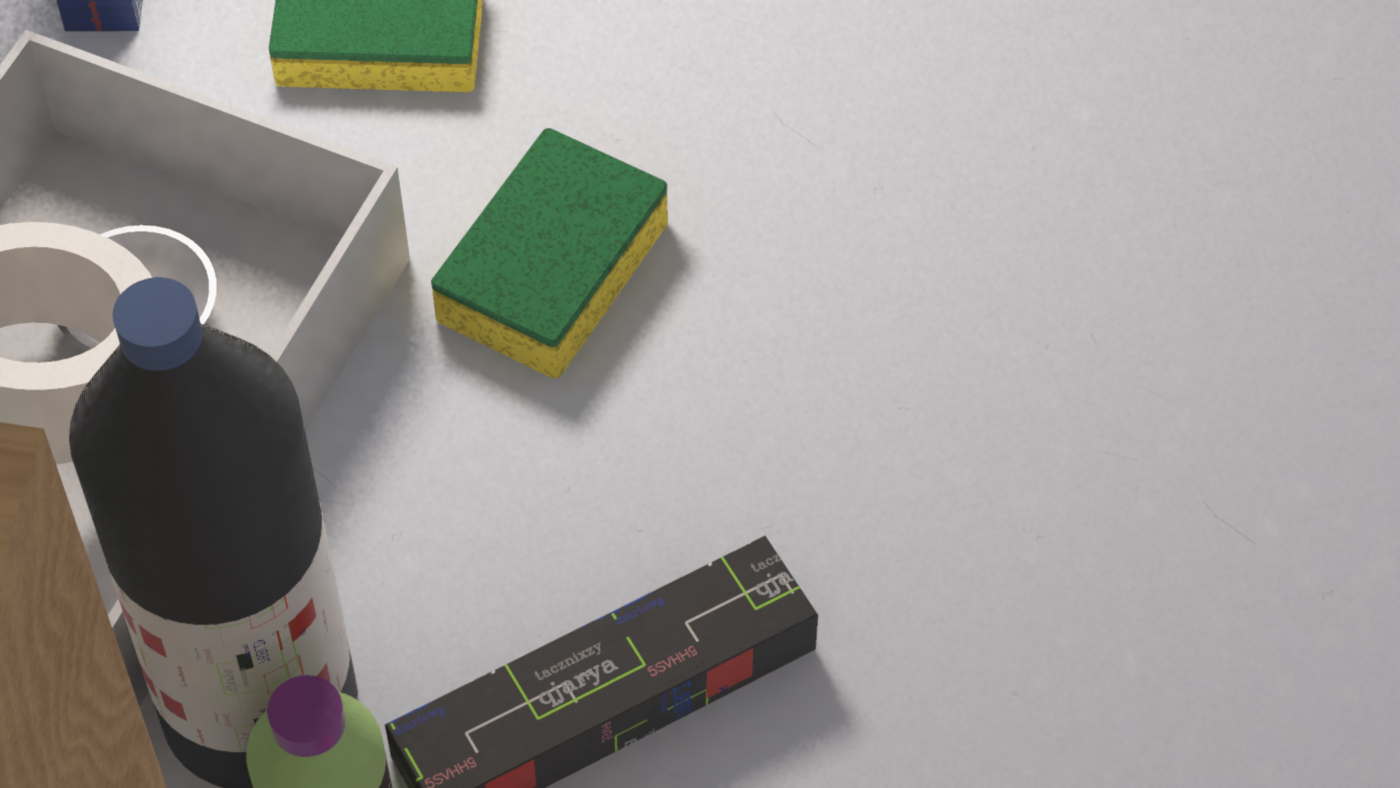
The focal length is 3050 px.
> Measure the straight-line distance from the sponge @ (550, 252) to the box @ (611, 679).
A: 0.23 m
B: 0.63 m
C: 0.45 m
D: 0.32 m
A
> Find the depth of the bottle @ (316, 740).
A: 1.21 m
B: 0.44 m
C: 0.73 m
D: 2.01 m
A
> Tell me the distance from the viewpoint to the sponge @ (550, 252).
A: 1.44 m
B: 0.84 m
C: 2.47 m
A
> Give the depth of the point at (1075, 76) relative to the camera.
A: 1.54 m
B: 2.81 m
A
